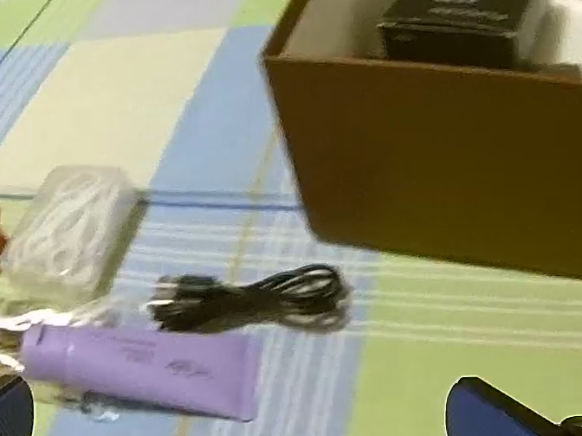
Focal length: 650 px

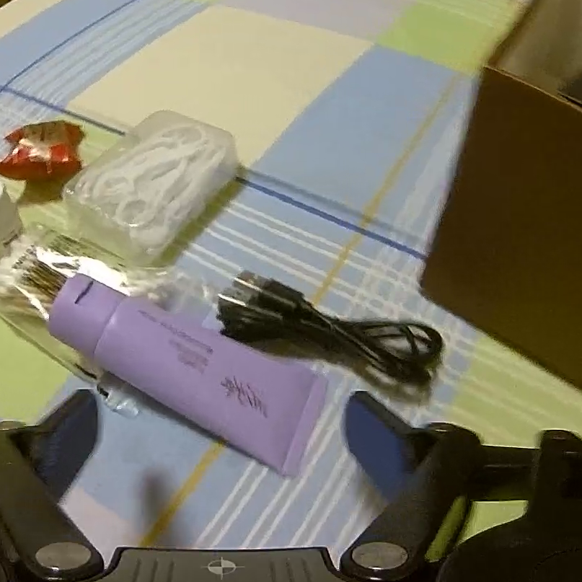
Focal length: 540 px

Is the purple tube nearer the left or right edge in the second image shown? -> Left
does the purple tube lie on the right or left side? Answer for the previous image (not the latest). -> Left
